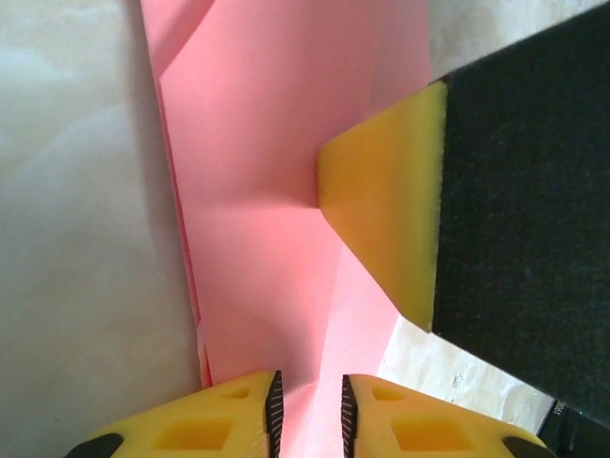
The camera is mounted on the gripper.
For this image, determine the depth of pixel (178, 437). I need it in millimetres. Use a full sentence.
From where the picture was taken, pixel (178, 437) is about 71 millimetres away.
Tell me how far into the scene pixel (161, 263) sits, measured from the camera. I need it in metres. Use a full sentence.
The distance between the lens and pixel (161, 263) is 0.077 metres.
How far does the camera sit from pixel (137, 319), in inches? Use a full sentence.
Pixel (137, 319) sits 2.9 inches from the camera.
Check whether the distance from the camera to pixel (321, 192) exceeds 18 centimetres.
no
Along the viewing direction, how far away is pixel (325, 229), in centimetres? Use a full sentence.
The distance from the camera to pixel (325, 229) is 10.8 centimetres.
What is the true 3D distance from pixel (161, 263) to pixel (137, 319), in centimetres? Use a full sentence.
The straight-line distance between pixel (161, 263) and pixel (137, 319) is 1.1 centimetres.
